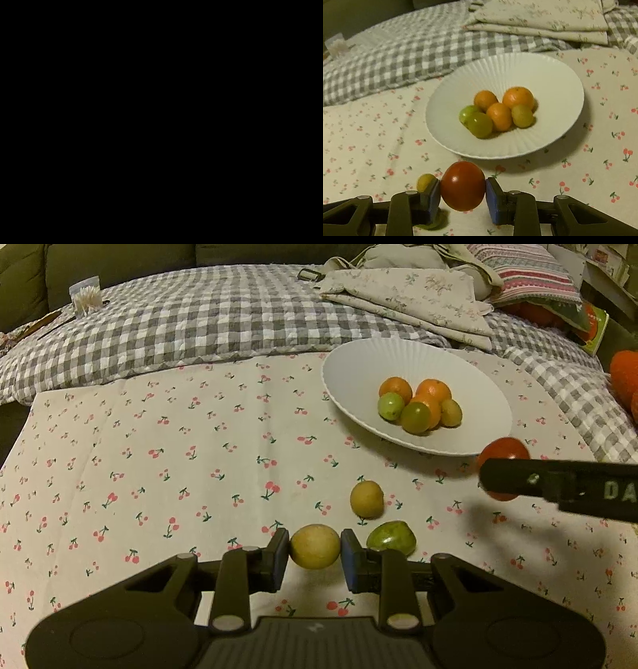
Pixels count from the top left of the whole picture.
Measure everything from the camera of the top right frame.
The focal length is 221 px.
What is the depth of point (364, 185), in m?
0.290
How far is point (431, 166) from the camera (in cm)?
27.9
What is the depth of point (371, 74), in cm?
46.9
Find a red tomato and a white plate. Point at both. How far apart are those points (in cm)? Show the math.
Red tomato: at (463, 186), depth ≈ 12.9 cm
White plate: at (552, 77), depth ≈ 29.0 cm
Gap across the image ≈ 16.7 cm
Depth gap = 29.0 - 12.9 = 16.1 cm
Total distance = √(gap across the image² + depth gap²) = √(16.7² + 16.1²) = 23.2 cm
